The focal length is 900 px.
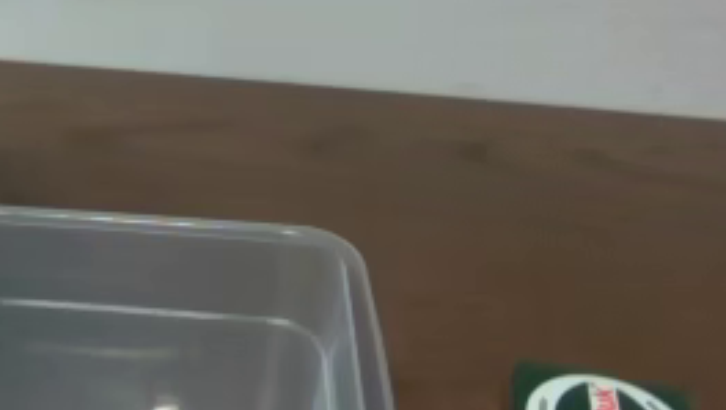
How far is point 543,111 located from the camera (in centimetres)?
60.5

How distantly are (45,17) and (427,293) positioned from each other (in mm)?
332

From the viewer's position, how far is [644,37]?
58.6 cm

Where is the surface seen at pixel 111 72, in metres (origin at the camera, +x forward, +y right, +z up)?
(0.589, -0.171, 0.090)

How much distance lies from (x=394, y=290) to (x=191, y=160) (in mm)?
150

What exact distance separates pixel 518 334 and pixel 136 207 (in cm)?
19.7

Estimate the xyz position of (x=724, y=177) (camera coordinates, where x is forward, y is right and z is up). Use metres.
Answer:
(0.552, 0.204, 0.016)

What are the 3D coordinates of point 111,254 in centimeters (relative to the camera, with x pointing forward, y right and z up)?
(26.5, -7.7, -1.5)

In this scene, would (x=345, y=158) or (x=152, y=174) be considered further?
(x=345, y=158)

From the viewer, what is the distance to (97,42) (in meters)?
0.585

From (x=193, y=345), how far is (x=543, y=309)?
19.1cm

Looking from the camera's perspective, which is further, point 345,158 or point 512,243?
point 345,158

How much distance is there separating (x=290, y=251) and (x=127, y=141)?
273 millimetres

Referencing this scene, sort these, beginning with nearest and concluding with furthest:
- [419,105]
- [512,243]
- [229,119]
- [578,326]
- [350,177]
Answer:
1. [578,326]
2. [512,243]
3. [350,177]
4. [229,119]
5. [419,105]

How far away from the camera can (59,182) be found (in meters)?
0.461

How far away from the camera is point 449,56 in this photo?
1.939 feet

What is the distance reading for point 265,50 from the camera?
1.930ft

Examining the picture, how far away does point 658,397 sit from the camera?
33.9 cm

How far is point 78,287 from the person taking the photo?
269 millimetres

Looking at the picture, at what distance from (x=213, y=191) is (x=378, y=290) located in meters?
0.114

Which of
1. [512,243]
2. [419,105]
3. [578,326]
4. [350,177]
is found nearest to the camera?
[578,326]

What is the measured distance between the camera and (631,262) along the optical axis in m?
0.462

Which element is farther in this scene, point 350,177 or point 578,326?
point 350,177
